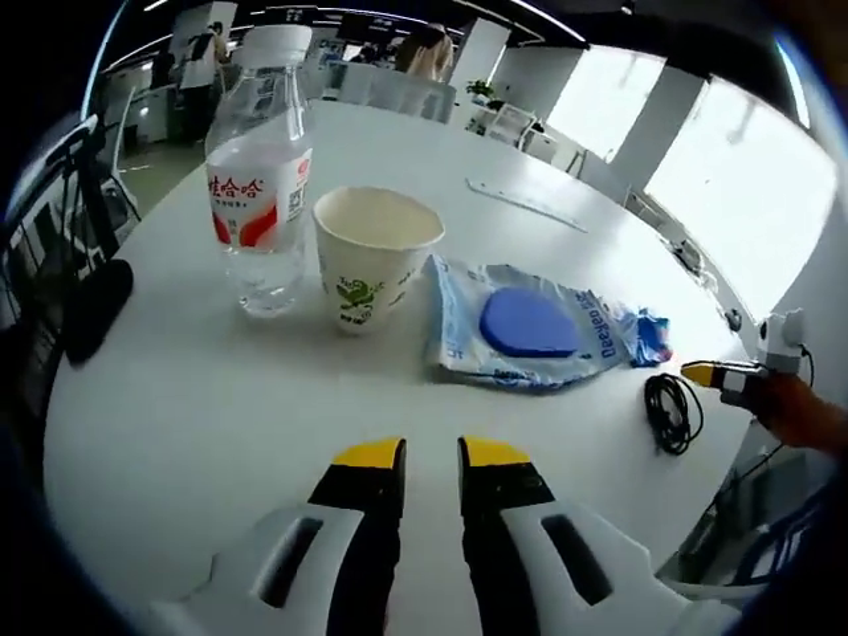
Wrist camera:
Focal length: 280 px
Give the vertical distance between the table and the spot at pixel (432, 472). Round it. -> about 0 cm
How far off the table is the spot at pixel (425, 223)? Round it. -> about 7 cm
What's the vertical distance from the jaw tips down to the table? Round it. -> about 4 cm
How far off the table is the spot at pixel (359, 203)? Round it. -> about 7 cm
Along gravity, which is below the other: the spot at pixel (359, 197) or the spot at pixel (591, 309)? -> the spot at pixel (591, 309)
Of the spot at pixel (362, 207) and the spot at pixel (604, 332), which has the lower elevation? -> the spot at pixel (604, 332)
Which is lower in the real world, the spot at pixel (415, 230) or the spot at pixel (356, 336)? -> the spot at pixel (356, 336)
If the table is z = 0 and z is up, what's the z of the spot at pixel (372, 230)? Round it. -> about 6 cm
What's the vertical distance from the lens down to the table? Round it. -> about 16 cm
